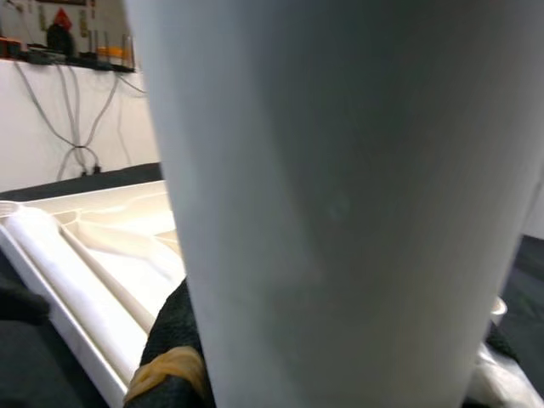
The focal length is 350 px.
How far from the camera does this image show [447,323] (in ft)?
0.182

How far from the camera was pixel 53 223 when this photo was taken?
0.343m

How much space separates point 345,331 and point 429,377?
2.1 cm

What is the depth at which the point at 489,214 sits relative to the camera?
48mm

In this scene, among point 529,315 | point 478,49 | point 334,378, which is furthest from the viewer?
point 529,315

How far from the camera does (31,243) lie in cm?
29.8

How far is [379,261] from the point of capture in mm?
48

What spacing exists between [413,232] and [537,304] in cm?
50.2

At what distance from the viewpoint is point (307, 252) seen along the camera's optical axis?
0.160ft

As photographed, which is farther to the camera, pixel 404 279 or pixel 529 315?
pixel 529 315

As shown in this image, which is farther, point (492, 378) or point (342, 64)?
point (492, 378)

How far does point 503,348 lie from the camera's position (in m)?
0.068

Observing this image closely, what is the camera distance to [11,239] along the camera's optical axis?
293mm

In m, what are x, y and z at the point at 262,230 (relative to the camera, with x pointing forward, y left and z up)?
(0.049, 0.001, -0.005)

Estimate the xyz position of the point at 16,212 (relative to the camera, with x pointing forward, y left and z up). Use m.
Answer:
(0.333, 0.249, -0.017)

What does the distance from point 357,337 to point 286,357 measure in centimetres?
1.3

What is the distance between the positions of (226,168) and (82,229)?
375 mm

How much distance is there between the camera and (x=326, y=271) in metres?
0.049

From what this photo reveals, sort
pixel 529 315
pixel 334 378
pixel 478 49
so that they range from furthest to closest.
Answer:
pixel 529 315, pixel 334 378, pixel 478 49

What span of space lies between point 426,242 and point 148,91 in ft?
0.152

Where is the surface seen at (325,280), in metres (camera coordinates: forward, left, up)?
(0.050, -0.008, -0.012)

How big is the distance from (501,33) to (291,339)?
50 millimetres

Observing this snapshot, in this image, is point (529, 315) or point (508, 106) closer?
point (508, 106)
